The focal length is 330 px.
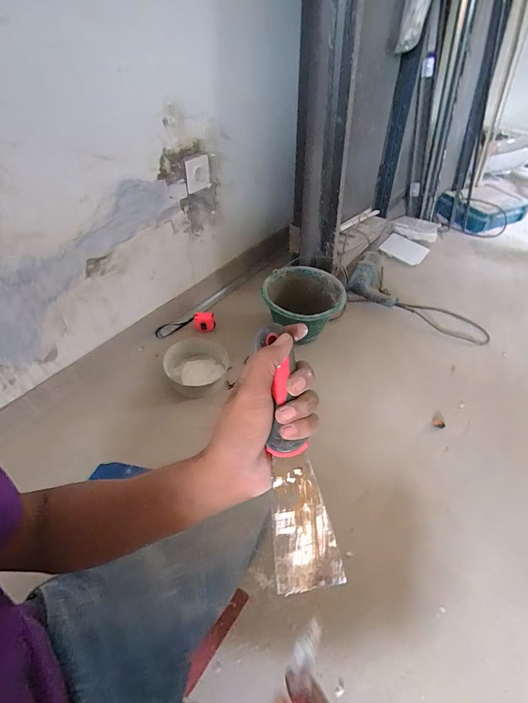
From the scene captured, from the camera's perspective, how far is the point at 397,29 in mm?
1170

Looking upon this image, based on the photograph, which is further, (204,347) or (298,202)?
(298,202)

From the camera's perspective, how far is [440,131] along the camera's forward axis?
5.102ft

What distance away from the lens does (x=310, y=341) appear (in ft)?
3.723

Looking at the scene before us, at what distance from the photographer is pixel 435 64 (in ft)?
4.632

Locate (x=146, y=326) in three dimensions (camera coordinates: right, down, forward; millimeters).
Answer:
(-382, -83, 1069)

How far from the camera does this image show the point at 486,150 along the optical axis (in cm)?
207.0

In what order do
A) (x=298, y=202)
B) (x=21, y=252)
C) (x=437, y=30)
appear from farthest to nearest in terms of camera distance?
1. (x=437, y=30)
2. (x=298, y=202)
3. (x=21, y=252)

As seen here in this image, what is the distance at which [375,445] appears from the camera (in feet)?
2.982

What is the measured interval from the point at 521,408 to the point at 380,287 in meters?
0.643

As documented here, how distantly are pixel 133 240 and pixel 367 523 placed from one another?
0.925 meters

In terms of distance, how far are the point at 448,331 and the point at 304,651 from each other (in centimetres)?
123.6

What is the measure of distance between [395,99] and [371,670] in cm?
190.4

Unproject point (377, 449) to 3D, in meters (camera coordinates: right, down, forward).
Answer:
(0.314, 0.269, 0.902)

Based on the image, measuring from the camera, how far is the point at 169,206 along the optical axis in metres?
0.920

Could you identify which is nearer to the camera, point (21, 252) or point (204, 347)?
point (21, 252)

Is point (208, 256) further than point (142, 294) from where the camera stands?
Yes

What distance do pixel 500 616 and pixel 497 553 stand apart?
122 mm

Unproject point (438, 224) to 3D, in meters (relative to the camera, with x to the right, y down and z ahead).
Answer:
(0.927, -0.677, 1.707)

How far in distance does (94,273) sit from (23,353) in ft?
0.813

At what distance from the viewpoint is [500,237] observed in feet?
5.637

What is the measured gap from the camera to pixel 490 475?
0.853 meters

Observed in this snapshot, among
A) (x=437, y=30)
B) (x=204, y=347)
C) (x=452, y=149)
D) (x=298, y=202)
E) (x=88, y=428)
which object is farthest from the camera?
(x=452, y=149)
